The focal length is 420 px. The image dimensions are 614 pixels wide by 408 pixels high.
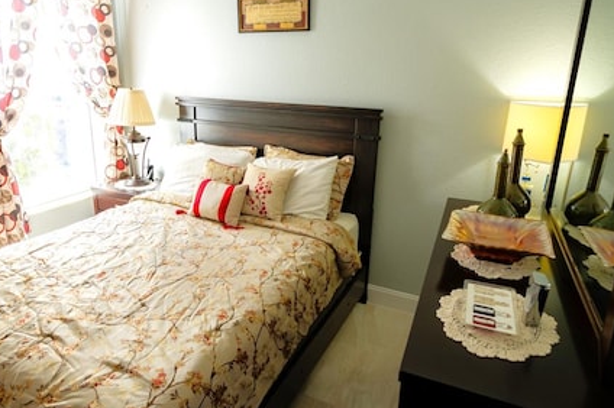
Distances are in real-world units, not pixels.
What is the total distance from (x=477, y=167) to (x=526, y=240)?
2.99 feet

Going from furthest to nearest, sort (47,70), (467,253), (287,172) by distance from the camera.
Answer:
(47,70) → (287,172) → (467,253)

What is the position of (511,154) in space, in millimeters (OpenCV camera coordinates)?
(1028, -258, 2183)

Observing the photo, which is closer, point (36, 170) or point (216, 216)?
point (216, 216)

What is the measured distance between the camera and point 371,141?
260 cm

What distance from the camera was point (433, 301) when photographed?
1.38 metres

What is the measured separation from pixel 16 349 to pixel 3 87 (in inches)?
78.7

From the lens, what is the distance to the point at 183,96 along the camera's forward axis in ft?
10.3

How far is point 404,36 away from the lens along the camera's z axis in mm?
2430

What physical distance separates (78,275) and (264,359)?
36.5 inches

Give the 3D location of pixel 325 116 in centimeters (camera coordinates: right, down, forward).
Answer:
(11, -57, 268)

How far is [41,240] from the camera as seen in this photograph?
2131 millimetres

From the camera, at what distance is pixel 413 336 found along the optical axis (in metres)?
1.22

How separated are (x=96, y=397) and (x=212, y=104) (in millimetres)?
2211

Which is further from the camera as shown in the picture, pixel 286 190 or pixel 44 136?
pixel 44 136

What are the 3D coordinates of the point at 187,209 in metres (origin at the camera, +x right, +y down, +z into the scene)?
(-0.76, 0.03, 2.60)

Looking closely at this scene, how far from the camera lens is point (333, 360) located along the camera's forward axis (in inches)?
92.5

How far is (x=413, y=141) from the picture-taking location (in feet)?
8.46

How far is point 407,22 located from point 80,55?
2.36 metres

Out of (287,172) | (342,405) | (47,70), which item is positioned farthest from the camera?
(47,70)

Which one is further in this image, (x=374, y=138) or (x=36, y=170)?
(x=36, y=170)

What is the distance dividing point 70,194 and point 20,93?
37.1 inches

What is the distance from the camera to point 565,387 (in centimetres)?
106
